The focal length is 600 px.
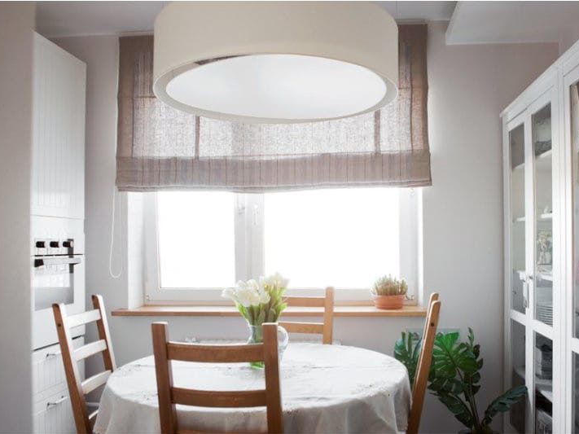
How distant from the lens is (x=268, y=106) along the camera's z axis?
7.01 ft

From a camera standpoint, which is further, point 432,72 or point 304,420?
point 432,72

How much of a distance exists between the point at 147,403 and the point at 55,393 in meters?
1.52

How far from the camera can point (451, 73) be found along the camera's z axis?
3.50 meters

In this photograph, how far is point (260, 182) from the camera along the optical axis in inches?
139

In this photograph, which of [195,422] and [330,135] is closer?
[195,422]

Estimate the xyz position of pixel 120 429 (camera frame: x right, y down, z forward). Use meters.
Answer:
(-0.55, 0.69, 1.92)

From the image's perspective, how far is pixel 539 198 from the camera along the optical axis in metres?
2.78

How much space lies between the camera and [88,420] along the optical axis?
228 centimetres

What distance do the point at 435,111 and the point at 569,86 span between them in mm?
1141

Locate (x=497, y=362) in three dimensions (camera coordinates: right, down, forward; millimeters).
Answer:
(1185, 829, 3425)

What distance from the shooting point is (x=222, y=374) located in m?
2.26

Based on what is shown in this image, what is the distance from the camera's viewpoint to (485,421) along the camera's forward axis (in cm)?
301

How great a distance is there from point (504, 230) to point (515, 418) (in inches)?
39.4

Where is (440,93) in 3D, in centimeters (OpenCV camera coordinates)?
(88, -72, 350)

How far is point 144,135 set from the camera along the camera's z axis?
3575 mm

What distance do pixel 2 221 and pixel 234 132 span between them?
4.45ft

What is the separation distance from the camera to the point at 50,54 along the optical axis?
3186 mm

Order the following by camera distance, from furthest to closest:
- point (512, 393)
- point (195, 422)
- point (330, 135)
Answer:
point (330, 135), point (512, 393), point (195, 422)

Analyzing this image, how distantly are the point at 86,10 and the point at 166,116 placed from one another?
2.38ft

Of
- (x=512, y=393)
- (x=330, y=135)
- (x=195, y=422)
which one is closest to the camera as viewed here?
(x=195, y=422)

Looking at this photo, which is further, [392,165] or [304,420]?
[392,165]

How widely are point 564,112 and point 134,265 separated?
2.54 meters
